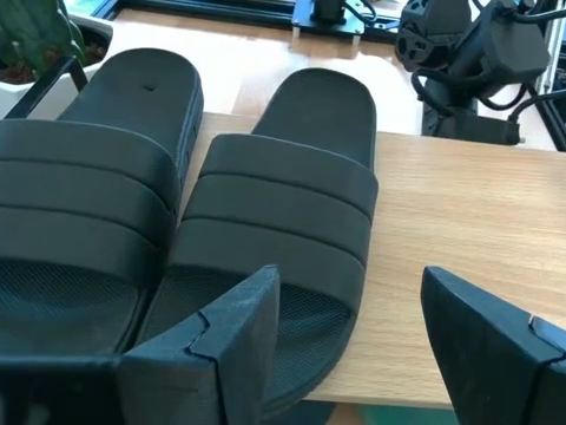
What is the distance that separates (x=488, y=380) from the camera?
65 millimetres

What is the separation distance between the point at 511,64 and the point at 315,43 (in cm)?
43.0

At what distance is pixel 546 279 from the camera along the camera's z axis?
0.710 ft

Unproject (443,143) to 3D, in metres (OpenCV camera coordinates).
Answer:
(0.125, -0.054, 0.286)

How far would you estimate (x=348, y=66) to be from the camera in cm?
62.0

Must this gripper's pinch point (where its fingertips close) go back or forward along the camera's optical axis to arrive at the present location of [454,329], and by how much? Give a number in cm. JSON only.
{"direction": "back", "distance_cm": 2.9}

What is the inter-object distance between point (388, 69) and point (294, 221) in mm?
546

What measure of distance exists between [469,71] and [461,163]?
0.371ft

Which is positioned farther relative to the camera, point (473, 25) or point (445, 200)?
point (473, 25)

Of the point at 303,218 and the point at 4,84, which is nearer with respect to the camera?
the point at 303,218

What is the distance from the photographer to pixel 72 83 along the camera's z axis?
0.955 ft

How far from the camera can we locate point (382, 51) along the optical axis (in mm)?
660

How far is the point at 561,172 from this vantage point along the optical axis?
0.27m

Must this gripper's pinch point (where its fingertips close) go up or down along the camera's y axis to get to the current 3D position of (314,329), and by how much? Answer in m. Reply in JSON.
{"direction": "down", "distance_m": 0.034}

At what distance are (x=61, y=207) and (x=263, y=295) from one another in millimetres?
129

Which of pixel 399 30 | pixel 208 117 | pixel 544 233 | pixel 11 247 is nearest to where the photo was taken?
pixel 11 247

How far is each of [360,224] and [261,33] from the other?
0.59 meters

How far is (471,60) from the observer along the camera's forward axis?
0.33m

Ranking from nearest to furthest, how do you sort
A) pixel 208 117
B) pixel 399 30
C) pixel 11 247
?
pixel 11 247, pixel 208 117, pixel 399 30

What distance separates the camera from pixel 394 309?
20.3 centimetres

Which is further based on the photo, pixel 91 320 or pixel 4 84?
pixel 4 84

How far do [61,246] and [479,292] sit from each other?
0.523ft

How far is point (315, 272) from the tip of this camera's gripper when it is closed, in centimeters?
5.5

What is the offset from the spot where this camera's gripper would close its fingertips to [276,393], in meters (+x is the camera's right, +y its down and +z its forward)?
(-0.022, 0.056, 0.051)

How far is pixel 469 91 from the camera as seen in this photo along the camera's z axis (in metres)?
0.34

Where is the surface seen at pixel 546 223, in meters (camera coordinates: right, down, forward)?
(0.178, 0.008, 0.243)

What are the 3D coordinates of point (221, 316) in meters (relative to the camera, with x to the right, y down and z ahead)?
(-0.012, 0.020, 0.075)
